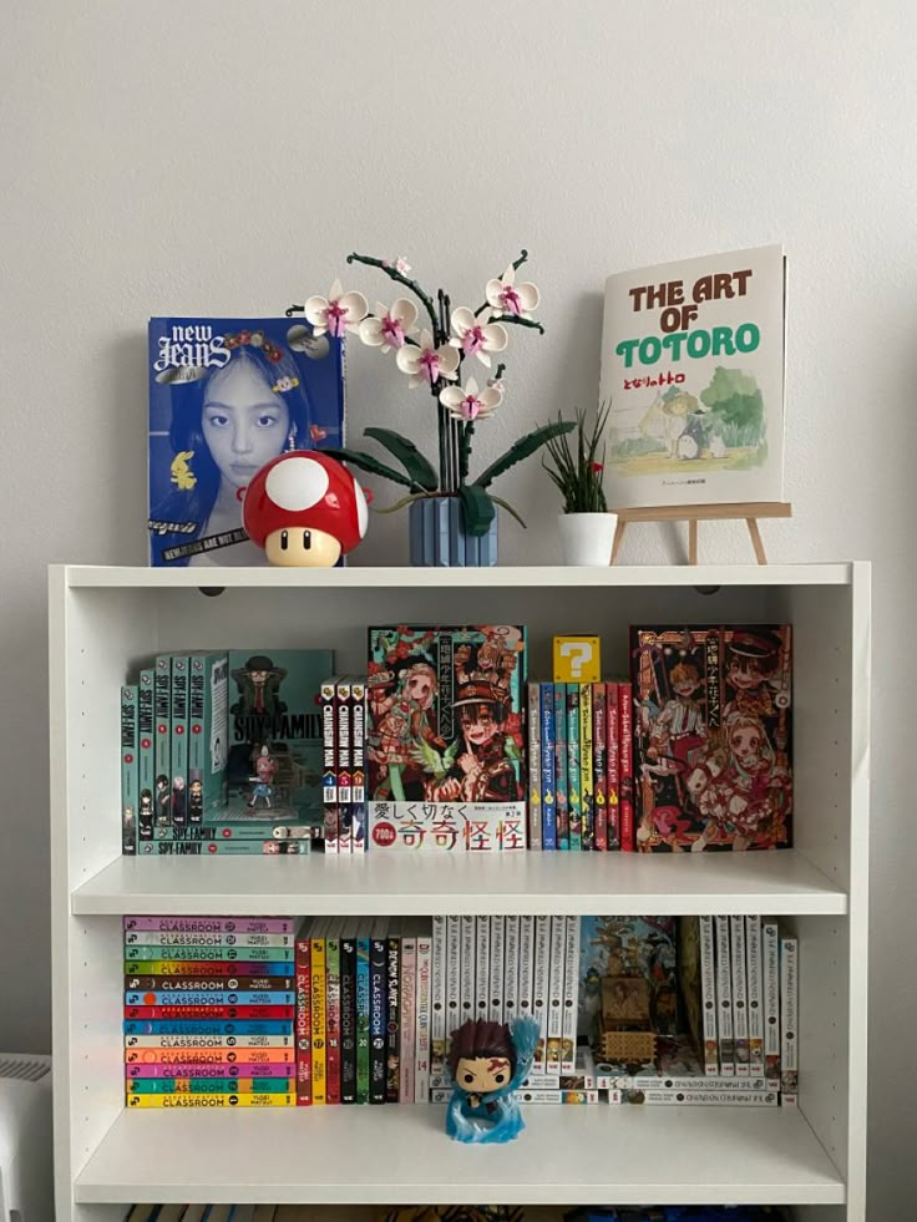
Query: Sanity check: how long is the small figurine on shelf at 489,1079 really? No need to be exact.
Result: 13 centimeters.
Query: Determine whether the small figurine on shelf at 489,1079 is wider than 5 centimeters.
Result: Yes.
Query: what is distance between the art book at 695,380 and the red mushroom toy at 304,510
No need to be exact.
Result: 47 centimeters.
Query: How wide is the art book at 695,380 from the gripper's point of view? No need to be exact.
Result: 20 centimeters.
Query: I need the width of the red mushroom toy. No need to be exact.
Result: 13 centimeters.
